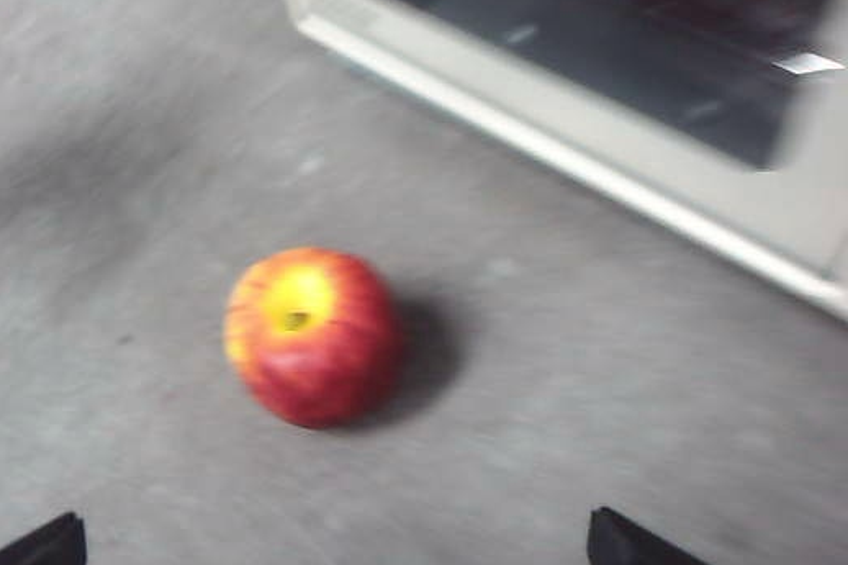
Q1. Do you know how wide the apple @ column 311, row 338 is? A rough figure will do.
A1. It measures about 7 cm.

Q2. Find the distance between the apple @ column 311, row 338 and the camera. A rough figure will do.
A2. About 28 cm.

